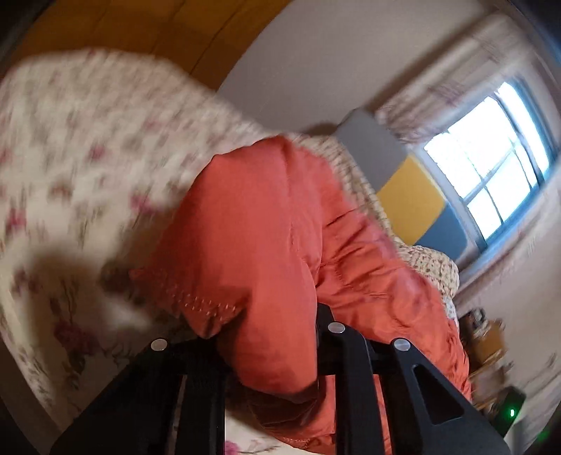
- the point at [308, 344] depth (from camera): 2.7 in
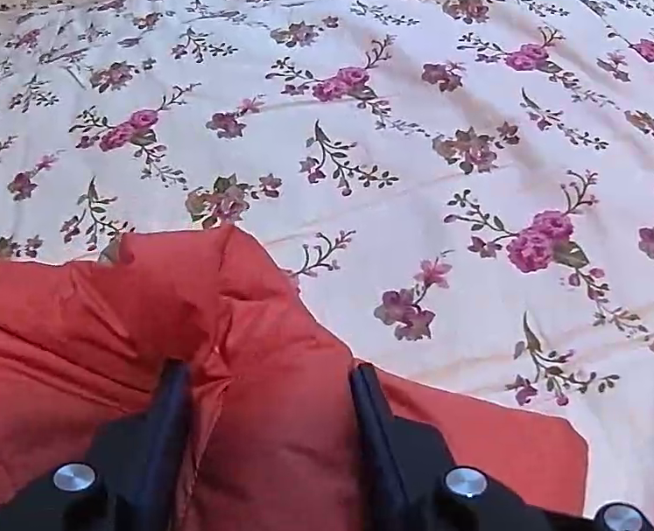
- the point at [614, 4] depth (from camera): 11.2 in
